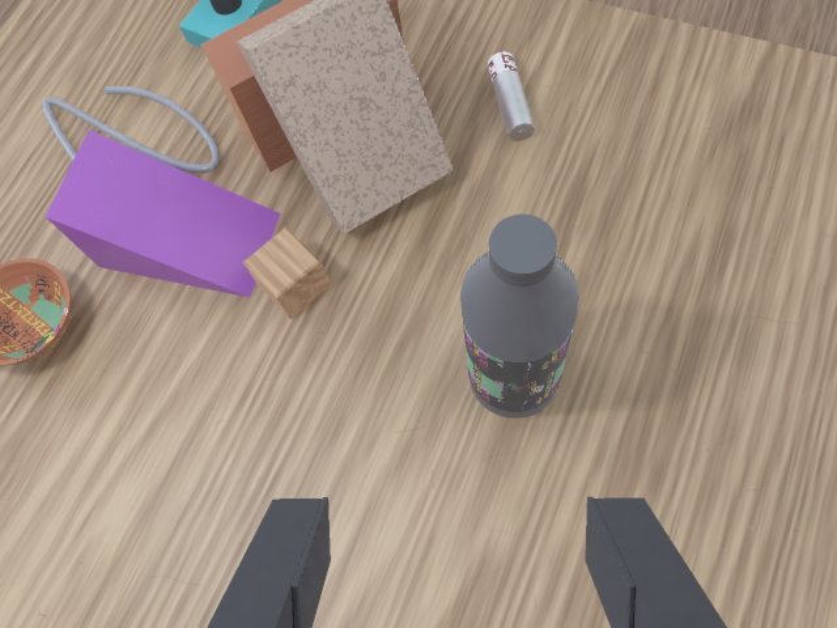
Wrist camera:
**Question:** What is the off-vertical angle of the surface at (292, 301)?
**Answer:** 0°

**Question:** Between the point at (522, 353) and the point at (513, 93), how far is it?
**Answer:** 0.26 m

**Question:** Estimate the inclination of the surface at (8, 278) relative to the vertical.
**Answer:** 27°

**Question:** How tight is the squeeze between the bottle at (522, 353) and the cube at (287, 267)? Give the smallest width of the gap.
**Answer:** 0.11 m

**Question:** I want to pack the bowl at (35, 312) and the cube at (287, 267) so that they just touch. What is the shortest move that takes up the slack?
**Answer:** 0.12 m

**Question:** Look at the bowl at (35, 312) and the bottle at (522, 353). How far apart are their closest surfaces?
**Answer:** 0.27 m

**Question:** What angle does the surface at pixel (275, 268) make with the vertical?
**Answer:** 90°

